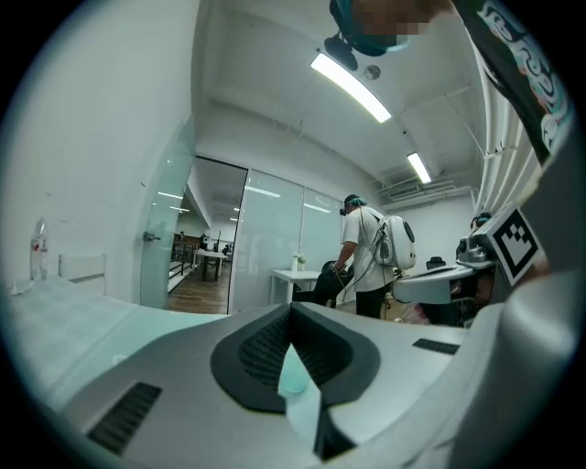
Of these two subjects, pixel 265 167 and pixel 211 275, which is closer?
pixel 265 167

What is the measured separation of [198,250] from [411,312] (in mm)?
5281

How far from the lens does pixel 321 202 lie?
2.778m

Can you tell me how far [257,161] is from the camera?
216.9cm

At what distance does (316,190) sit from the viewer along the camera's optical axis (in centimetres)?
271.5

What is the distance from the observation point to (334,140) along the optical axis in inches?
97.78

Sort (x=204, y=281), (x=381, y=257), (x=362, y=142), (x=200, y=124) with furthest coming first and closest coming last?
(x=204, y=281) > (x=362, y=142) > (x=200, y=124) > (x=381, y=257)

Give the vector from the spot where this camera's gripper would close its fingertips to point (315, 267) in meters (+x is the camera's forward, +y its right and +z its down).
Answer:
(2.431, 0.432, 0.558)

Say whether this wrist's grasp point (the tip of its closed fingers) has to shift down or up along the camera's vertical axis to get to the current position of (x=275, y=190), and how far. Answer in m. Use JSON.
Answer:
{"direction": "up", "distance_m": 0.797}

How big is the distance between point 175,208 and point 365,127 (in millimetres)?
3372

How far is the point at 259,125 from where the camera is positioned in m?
2.192

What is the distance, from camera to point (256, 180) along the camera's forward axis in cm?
213.2

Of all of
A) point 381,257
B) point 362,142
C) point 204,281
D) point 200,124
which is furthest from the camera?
point 204,281

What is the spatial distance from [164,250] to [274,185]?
6.129 ft

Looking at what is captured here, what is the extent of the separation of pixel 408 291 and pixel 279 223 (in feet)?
7.155

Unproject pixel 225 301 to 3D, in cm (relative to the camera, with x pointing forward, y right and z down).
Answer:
(225.6, -122.0, 123.9)

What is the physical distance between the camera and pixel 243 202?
199.1 cm

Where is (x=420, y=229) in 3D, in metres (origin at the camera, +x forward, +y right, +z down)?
(3.253, 3.845, -0.155)

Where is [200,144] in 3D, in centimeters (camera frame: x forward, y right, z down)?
(169.8, -143.7, -141.6)

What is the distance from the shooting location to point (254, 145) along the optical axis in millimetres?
2145

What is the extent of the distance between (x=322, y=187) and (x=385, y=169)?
78.74 inches

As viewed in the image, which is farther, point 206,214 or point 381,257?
point 206,214

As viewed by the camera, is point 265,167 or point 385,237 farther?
point 265,167

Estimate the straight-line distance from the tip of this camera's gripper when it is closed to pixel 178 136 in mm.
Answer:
1817

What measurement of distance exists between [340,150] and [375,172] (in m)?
1.369

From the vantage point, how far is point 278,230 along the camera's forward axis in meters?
2.246

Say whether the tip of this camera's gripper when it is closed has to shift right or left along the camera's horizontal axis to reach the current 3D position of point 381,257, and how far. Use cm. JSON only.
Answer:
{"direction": "right", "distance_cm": 73.8}
